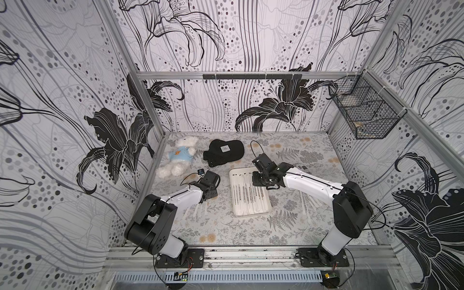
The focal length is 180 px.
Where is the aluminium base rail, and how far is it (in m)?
(217, 257), 0.772 m
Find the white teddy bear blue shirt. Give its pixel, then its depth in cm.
(180, 157), 101.8 cm
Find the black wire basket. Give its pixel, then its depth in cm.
(368, 107), 90.6 cm
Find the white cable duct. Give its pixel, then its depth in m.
(119, 277), 0.723 m
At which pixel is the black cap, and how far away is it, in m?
(219, 152), 1.087 m
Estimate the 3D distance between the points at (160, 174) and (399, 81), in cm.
119.6
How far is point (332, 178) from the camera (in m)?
1.011
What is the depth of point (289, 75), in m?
0.928
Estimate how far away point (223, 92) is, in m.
1.046
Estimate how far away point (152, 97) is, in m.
1.062
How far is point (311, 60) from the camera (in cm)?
90.5
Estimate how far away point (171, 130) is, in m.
1.268
